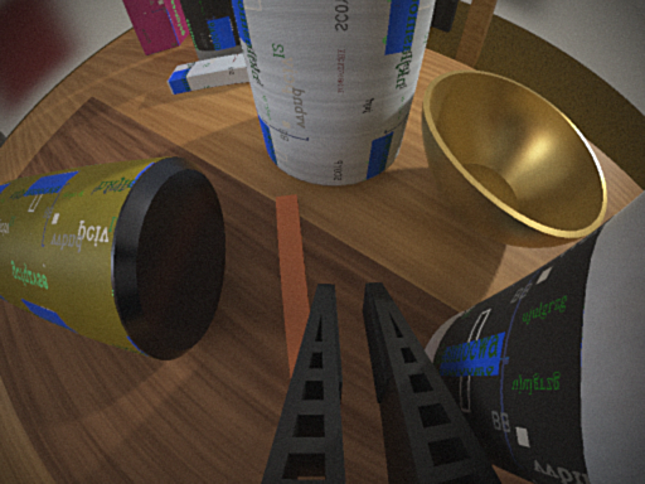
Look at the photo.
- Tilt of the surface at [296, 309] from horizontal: 0 deg
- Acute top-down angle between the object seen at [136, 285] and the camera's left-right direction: 4 deg
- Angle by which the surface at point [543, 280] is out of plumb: 0 deg
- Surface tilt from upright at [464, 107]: 24 deg
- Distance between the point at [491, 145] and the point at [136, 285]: 0.168 m
